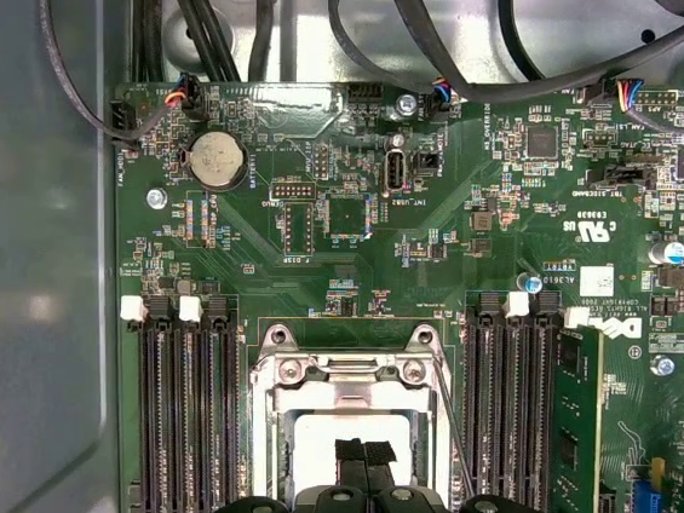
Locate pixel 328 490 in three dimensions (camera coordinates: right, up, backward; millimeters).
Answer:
(-3, -56, -113)

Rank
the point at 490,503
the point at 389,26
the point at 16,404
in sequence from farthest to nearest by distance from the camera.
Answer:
the point at 389,26
the point at 16,404
the point at 490,503

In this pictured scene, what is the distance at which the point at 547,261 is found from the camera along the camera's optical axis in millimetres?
184

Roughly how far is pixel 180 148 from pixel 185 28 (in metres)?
0.06

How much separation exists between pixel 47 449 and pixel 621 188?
219mm

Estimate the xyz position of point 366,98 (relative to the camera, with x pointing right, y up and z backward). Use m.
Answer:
(0.009, 0.059, -0.180)

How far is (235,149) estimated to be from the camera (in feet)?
0.58

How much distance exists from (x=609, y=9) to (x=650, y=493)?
0.19 metres

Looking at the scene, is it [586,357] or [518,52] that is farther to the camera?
[518,52]

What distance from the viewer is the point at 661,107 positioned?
18.5 cm

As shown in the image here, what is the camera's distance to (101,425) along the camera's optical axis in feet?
0.57

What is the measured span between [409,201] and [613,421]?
0.12m

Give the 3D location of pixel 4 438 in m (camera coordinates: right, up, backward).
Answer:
(-0.089, -0.048, -0.122)

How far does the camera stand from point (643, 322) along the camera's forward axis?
0.606 ft

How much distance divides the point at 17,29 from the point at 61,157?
0.121 feet

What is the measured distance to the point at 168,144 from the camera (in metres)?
0.18

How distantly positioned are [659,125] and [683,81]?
0.154 feet

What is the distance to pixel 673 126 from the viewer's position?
0.606 feet

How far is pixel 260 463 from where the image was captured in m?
0.18

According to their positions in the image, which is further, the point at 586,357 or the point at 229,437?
the point at 229,437

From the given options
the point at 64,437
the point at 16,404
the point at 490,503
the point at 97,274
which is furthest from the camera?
the point at 97,274

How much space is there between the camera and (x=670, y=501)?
169mm

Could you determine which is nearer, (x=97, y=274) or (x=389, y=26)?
(x=97, y=274)
